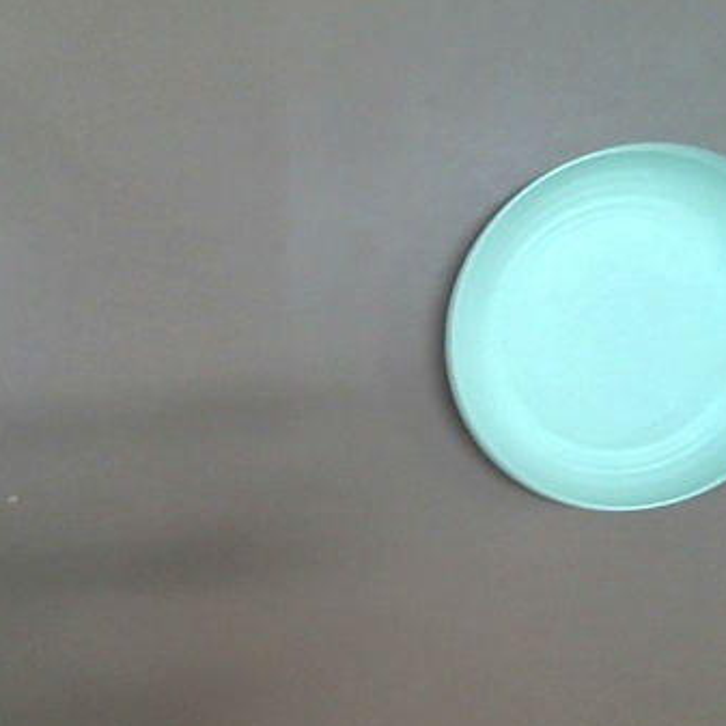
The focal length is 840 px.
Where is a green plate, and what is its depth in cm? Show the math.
Position in the image: (636, 317)
Edges: (635, 145), (635, 507)
Apparent span = 507 − 145 = 362 px
Physical span ≈ 22.3 cm
Distance = focal length × physical span ÷ apparent span = 840 × 22.3 ÷ 362 = 51.7 cm
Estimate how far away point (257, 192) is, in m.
0.537
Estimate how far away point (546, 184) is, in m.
0.507
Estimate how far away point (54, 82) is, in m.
0.534
